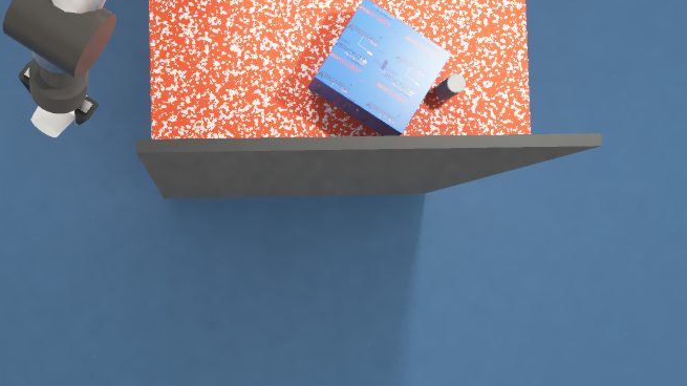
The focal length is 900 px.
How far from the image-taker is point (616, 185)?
2.616m

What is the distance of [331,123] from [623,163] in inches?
50.45

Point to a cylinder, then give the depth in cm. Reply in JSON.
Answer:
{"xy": [450, 86], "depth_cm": 160.5}

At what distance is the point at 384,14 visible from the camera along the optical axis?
1572 mm

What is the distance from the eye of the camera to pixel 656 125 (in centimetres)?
264.8

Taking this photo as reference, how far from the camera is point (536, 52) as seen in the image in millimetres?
2604

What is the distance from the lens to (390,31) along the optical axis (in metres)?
1.572

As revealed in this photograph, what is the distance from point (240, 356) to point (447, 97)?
3.554 ft

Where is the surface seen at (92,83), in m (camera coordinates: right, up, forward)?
(-0.672, 0.294, 2.397)

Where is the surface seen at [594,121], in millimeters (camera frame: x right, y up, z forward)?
(719, 206, 2618)

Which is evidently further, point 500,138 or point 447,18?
point 447,18

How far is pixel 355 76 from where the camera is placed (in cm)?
155.6

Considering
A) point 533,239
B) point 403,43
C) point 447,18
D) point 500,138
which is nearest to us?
point 500,138

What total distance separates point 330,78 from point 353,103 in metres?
0.059

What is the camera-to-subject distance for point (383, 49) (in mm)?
1568

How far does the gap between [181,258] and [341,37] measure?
1048mm

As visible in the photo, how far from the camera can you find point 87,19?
3.646ft

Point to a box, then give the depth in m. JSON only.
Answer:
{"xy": [379, 70], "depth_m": 1.564}
